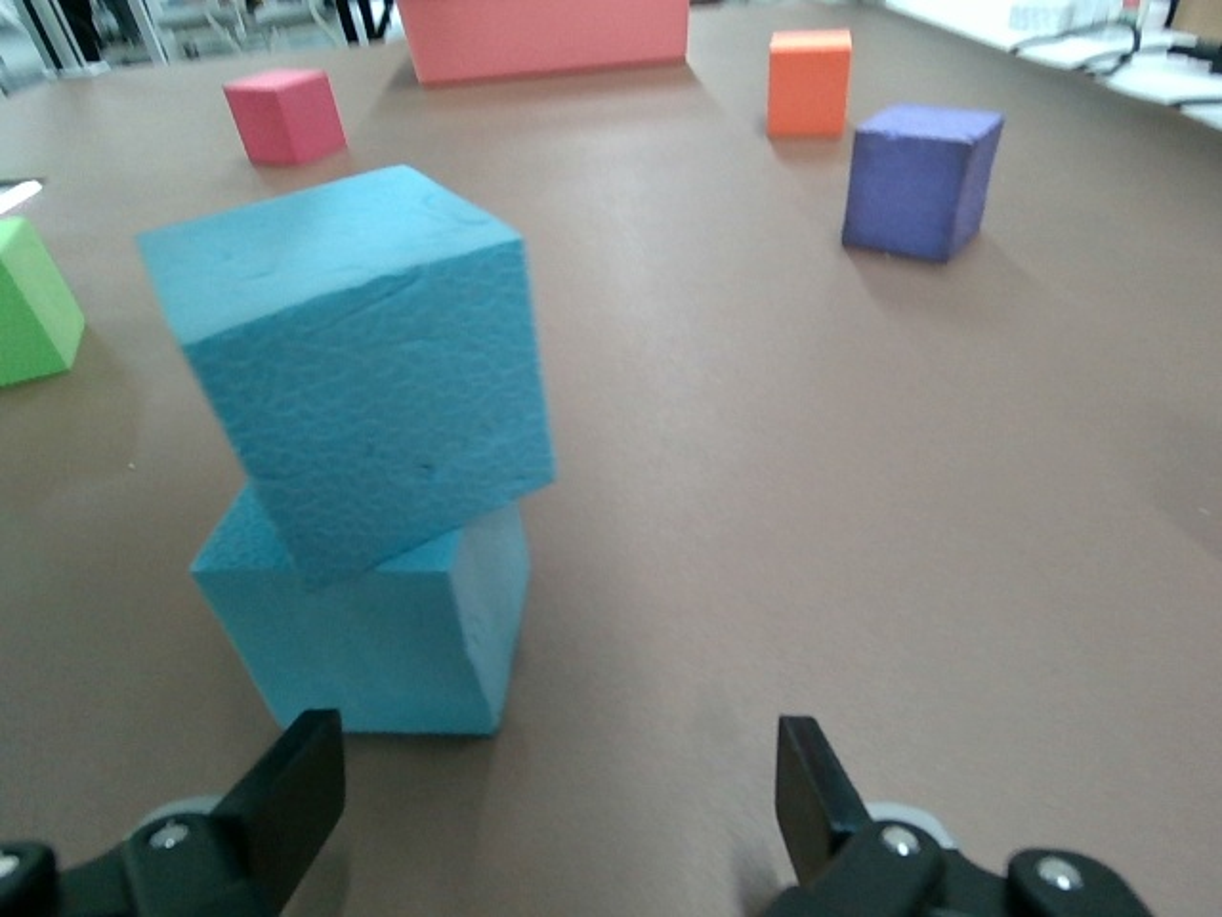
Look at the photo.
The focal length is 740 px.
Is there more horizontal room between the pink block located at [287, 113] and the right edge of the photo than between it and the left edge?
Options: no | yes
yes
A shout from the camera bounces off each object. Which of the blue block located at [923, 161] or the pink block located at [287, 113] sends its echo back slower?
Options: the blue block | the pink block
the pink block
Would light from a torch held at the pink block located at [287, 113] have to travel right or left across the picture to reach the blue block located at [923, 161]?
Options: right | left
right
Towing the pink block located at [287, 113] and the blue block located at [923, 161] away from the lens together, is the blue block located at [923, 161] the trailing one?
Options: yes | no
yes
